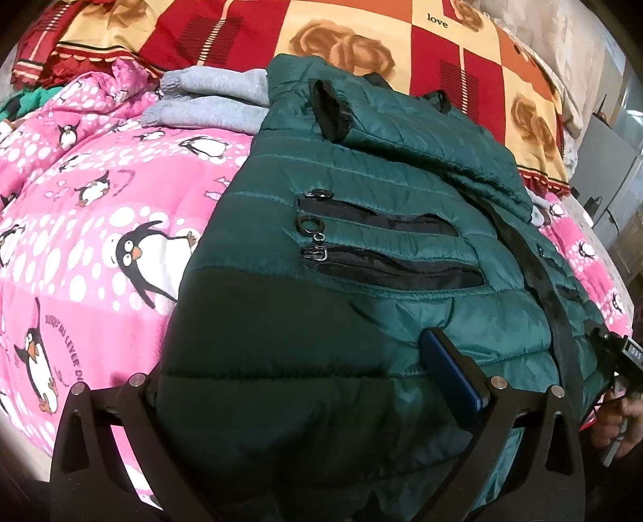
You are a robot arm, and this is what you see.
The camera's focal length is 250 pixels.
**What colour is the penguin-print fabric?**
The penguin-print fabric is pink with white dots.

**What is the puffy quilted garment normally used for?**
It is normally worn to keep warm in cold weather.

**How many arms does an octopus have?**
Eight arms

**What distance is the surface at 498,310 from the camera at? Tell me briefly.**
Close to 4.2in.

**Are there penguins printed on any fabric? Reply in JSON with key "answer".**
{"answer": "yes"}

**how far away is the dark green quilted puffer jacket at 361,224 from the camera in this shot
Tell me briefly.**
Depth: 5.3in.

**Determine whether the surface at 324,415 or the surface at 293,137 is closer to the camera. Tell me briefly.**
The surface at 324,415, it seems.

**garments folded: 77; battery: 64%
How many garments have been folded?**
77 garments have been folded.

